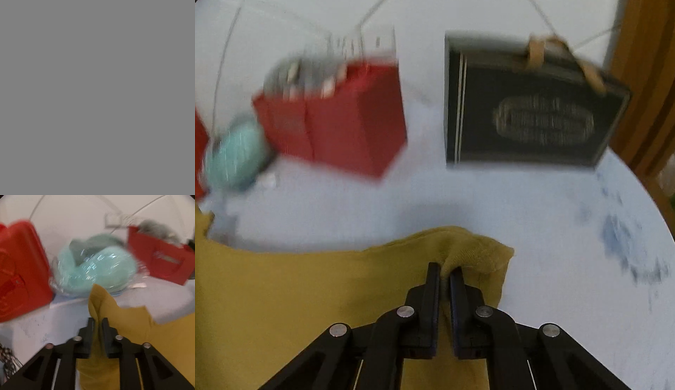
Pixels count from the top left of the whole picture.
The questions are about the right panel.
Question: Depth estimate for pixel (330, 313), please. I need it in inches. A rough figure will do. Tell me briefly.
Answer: The distance between the lens and pixel (330, 313) is 7 in.

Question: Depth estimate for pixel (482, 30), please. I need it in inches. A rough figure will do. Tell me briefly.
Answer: The distance between the lens and pixel (482, 30) is 16 in.

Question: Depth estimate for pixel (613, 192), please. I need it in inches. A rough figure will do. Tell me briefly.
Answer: The distance between the lens and pixel (613, 192) is 12 in.

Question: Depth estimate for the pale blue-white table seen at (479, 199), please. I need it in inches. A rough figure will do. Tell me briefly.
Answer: The distance between the lens and the pale blue-white table seen at (479, 199) is 11 in.

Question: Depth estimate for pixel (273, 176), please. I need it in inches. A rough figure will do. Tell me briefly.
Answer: The distance between the lens and pixel (273, 176) is 13 in.

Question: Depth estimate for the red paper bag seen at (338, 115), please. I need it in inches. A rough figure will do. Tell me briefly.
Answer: The distance between the lens and the red paper bag seen at (338, 115) is 9 in.

